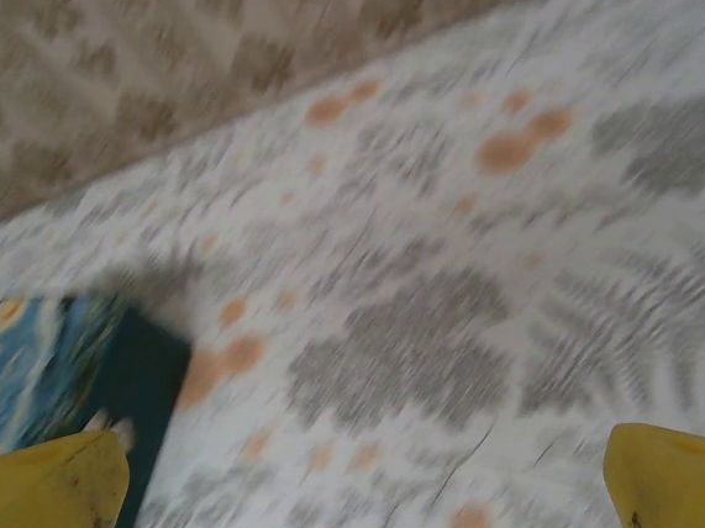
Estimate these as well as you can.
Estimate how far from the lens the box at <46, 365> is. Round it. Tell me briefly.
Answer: The depth of the box at <46, 365> is 12 in.
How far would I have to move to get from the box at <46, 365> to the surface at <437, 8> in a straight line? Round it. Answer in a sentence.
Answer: In the real scene, the box at <46, 365> and the surface at <437, 8> are separated by 18 in, point to point.
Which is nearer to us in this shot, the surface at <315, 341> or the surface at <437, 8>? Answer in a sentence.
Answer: In the comparison between the surface at <315, 341> and the surface at <437, 8>, the closer to the camera is the surface at <315, 341>.
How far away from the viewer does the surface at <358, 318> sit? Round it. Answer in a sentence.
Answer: The surface at <358, 318> appears at a camera distance of 13 in.
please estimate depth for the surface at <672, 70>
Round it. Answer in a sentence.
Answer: Along the camera's viewing axis, the surface at <672, 70> is 14 in out.
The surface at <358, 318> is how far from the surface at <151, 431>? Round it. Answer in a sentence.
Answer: The surface at <151, 431> and the surface at <358, 318> sit about 6 in from each other.
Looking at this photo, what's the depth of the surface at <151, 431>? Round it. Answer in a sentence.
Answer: From where the picture was taken, the surface at <151, 431> is about 13 in away.
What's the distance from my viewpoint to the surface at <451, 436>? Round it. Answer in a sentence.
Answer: Measured from the camera, the surface at <451, 436> is 11 in away.
